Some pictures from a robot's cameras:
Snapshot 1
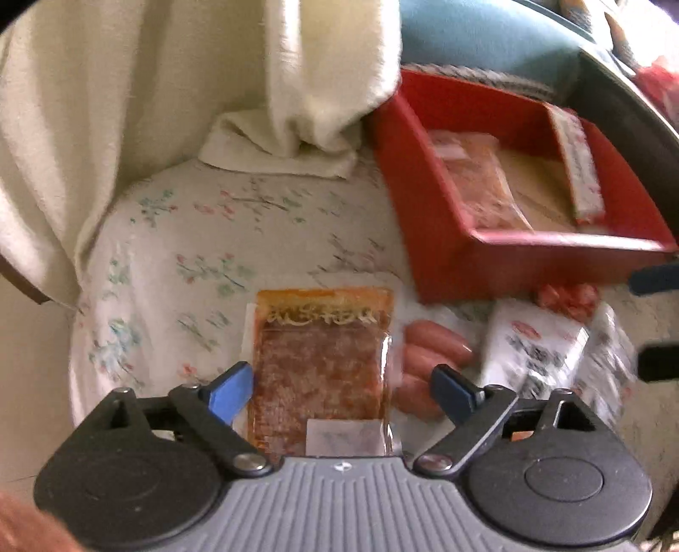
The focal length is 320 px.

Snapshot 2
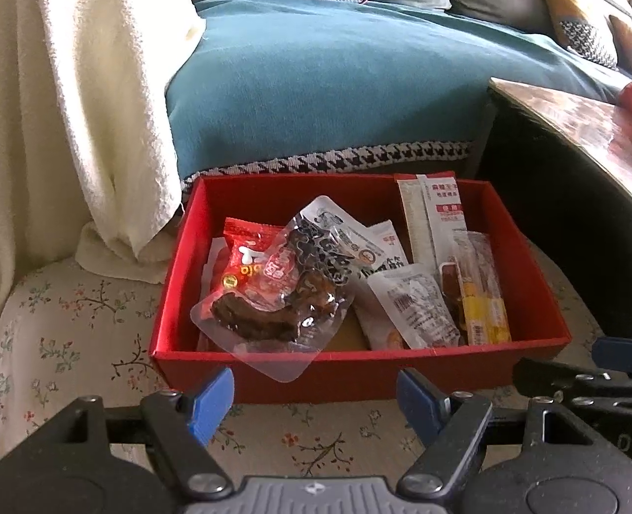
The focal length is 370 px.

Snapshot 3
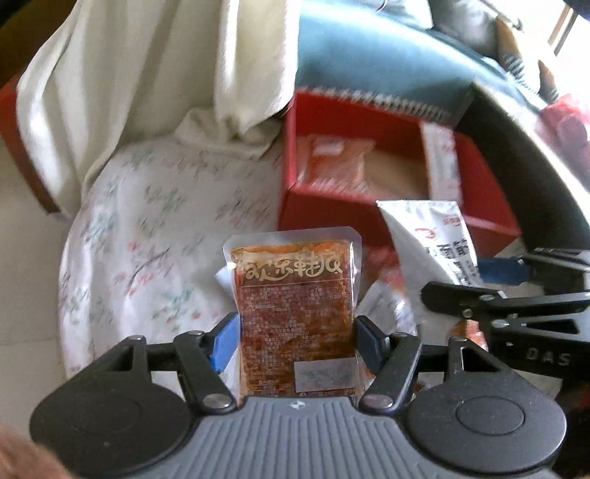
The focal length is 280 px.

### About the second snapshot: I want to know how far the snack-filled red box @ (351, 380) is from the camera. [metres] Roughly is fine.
0.22 m

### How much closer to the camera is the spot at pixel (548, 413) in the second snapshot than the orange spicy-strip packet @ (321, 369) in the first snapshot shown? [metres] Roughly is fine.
0.07 m

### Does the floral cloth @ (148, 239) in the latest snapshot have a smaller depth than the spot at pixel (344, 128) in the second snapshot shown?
yes

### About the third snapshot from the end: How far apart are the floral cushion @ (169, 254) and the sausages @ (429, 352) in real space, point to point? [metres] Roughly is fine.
0.17 m

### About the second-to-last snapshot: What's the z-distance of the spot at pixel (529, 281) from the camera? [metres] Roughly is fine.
0.27 m

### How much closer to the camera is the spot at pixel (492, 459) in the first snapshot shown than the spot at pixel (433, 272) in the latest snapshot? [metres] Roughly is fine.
0.10 m

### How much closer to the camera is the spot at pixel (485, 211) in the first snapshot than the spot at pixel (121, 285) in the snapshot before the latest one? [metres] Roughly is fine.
0.11 m

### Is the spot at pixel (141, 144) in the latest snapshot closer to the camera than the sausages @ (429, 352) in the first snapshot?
no

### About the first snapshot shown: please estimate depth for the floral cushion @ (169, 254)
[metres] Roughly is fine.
0.19 m

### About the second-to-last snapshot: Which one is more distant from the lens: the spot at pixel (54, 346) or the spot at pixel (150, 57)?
the spot at pixel (54, 346)

